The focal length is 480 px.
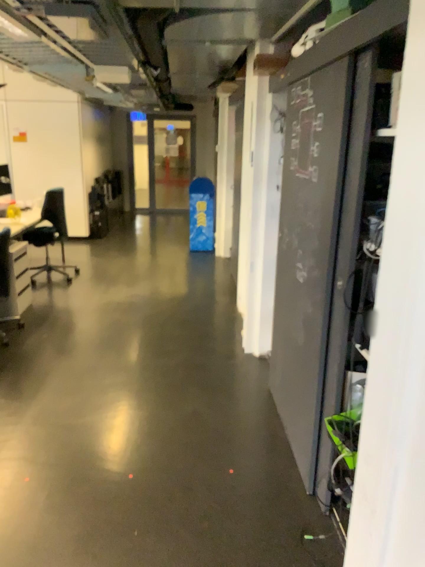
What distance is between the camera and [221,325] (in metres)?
4.25

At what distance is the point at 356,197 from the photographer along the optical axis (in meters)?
1.71

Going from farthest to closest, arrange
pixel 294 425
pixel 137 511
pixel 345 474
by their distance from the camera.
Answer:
pixel 294 425, pixel 137 511, pixel 345 474

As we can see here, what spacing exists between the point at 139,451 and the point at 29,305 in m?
2.45

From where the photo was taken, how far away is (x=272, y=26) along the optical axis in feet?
8.28

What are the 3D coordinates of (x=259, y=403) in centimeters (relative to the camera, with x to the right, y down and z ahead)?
(30, 79, 300)

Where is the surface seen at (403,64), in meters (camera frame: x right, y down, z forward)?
(0.48, -0.53, 1.20)

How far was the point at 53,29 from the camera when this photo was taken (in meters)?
2.32

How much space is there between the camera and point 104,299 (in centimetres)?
471

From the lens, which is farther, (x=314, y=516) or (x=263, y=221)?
(x=263, y=221)

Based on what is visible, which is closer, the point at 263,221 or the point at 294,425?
the point at 294,425

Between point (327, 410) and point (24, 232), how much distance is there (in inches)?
140

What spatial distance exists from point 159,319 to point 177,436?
177 cm

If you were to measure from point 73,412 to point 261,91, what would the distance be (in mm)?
2360

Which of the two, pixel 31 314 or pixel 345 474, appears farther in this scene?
pixel 31 314

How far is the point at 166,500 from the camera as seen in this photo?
217 cm

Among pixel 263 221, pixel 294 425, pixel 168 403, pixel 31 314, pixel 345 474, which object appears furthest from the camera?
pixel 31 314

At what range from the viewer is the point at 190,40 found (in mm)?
2785

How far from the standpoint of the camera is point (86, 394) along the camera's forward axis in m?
3.06

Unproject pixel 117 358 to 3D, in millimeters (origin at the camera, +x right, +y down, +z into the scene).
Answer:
(-703, 607, 3553)

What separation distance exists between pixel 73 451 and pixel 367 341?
164 centimetres

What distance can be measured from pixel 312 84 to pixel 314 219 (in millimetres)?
600

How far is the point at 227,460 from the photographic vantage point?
245 cm
